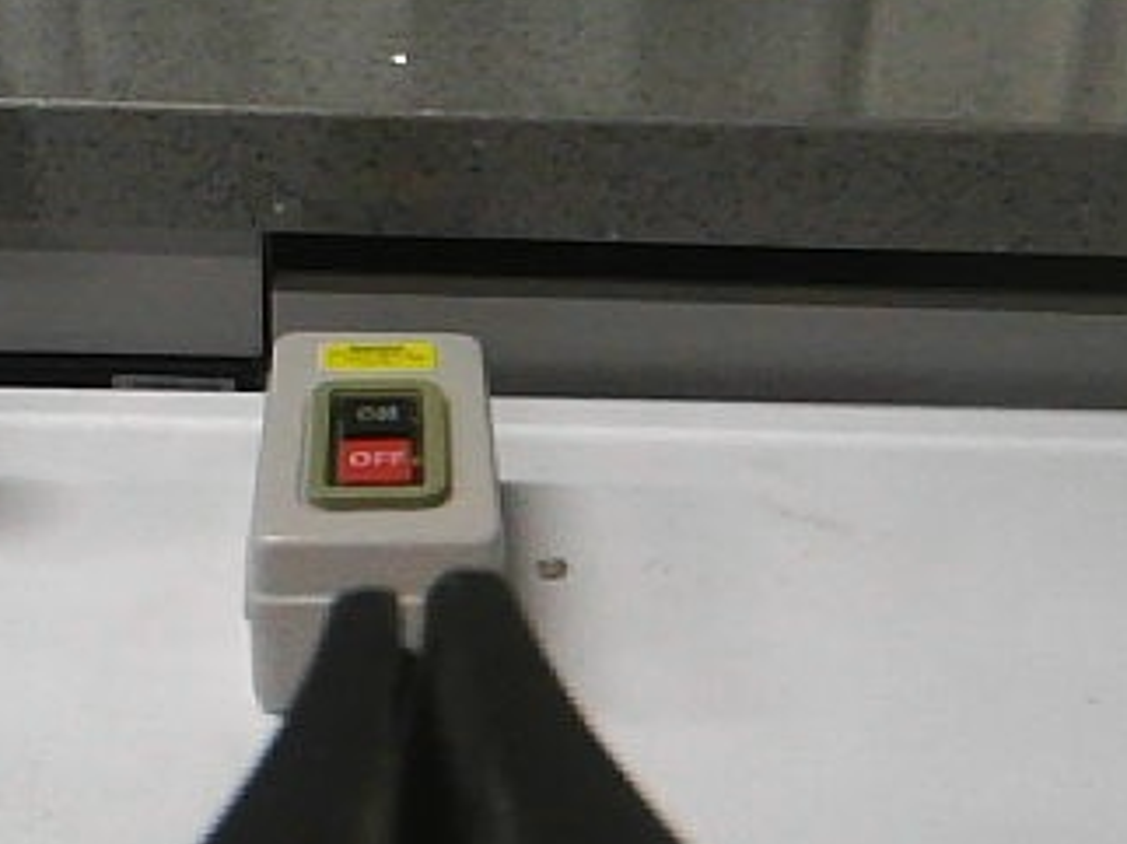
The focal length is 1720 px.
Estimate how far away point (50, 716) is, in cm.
39.7
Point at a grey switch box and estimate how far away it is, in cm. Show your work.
Position in the image: (372, 485)
Opposite edges: (253, 521), (502, 521)
Apparent size = 502 - 253 = 249 px
Real size ~ 5.6 cm
Depth = focal length * real size / apparent size = 1720 * 5.6 / 249 = 38.7 cm
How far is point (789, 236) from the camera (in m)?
0.51
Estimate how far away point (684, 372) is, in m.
0.54
